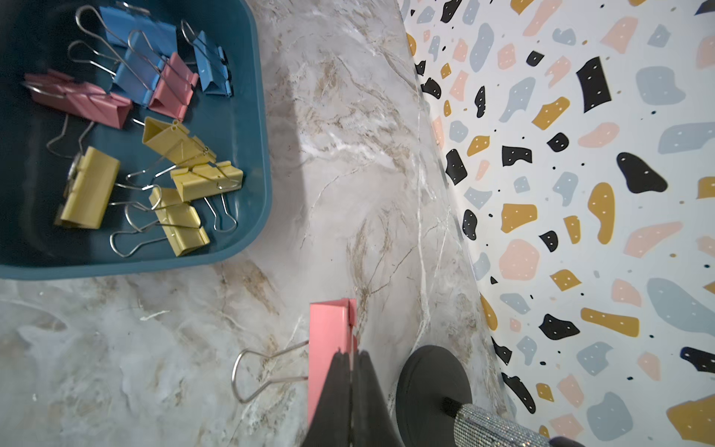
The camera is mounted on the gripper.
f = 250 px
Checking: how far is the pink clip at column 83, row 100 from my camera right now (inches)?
Approximately 7.4 inches.
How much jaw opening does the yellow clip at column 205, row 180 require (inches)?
Approximately 1.1 inches.
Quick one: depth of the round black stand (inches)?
Approximately 11.3 inches.
